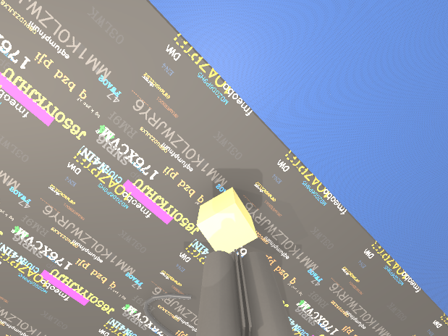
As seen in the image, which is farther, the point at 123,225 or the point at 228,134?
the point at 123,225

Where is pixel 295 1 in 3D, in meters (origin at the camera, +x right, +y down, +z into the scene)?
(0.339, -0.785, 1.019)

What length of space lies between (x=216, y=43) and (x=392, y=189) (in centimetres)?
127.5

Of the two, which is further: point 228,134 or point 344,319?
point 344,319

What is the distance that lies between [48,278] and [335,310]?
38.9 centimetres

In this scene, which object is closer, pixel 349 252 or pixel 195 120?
pixel 195 120

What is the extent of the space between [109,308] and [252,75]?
3.544 feet

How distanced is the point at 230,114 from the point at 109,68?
0.436ft

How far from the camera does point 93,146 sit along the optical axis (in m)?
0.240

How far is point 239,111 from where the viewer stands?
235mm

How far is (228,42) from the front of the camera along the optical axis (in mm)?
1056

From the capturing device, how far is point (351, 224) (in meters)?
0.274

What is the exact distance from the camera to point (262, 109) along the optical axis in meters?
1.141

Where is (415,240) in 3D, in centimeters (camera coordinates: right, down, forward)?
(119.9, 45.4, 136.9)

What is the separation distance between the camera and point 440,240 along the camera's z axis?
137.3cm

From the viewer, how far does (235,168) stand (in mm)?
251

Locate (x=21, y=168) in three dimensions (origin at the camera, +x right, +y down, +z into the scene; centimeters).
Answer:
(-22.9, 0.0, 24.5)

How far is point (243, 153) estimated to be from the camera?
247 millimetres

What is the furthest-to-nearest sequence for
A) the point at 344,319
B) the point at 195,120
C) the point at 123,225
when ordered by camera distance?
the point at 344,319, the point at 123,225, the point at 195,120

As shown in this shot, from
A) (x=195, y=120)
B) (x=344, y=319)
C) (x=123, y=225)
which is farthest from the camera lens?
(x=344, y=319)

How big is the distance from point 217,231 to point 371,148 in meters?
1.302

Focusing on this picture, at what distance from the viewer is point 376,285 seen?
29.8 cm

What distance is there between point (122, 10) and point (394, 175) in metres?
1.512
